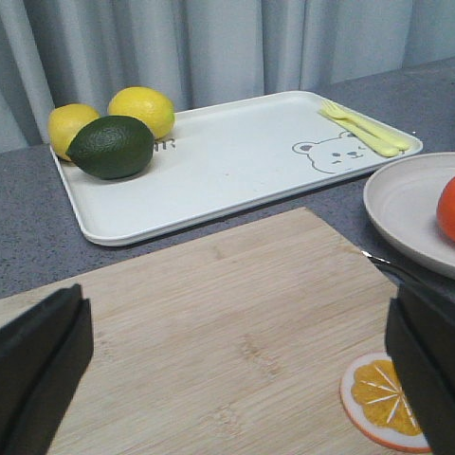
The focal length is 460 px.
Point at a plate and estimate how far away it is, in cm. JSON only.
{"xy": [403, 191], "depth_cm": 44.4}
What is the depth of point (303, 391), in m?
0.25
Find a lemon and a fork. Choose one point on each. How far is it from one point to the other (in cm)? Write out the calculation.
Lemon: pixel (144, 103), depth ≈ 54.5 cm
Fork: pixel (334, 111), depth ≈ 62.8 cm
Difference across the image ≈ 23.9 cm
Depth difference = 62.8 − 54.5 = 8.3 cm
Straight-line distance = √(difference across the image² + depth difference²) = √(23.9² + 8.3²) = 25.3 cm
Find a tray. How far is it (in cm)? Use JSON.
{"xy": [234, 156], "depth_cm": 53.8}
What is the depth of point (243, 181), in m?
0.48
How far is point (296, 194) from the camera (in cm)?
45.9
